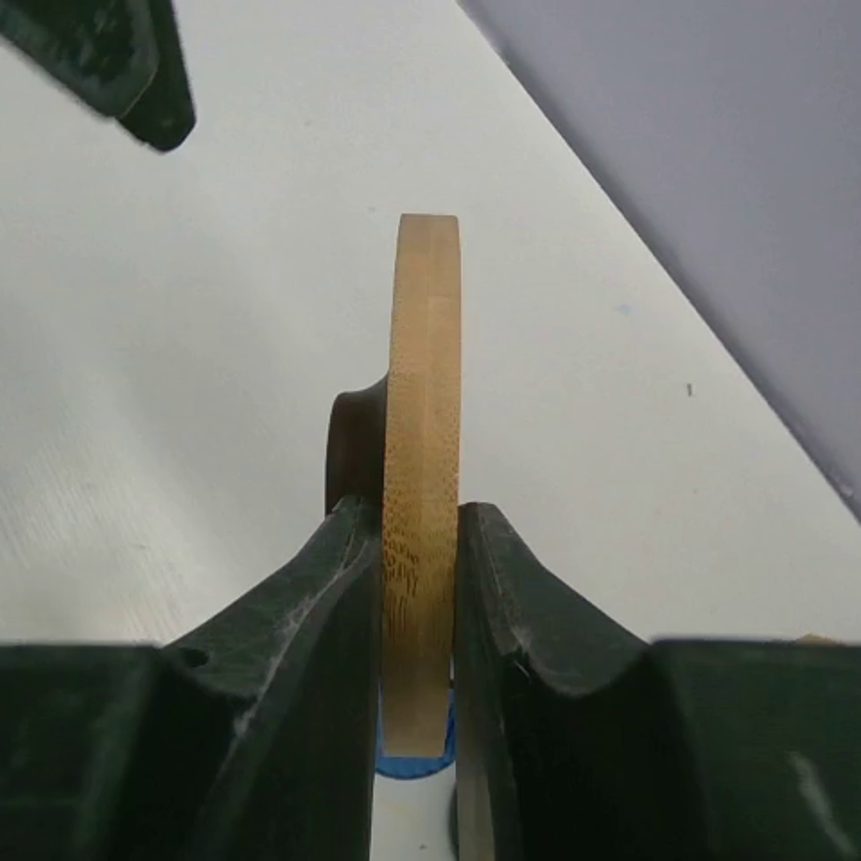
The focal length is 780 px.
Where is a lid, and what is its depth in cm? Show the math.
Location: (426, 397)
Edge pixels: (410, 758), (430, 216)
Span in pixels = sqrt((430 - 410)**2 + (758 - 216)**2) = 542 px
Physical span ~ 9.5 cm
Depth = focal length * physical span / span in pixels = 780 * 9.5 / 542 = 13.7 cm
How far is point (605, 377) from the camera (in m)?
0.603
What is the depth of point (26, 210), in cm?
48.4
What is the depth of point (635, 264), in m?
0.681
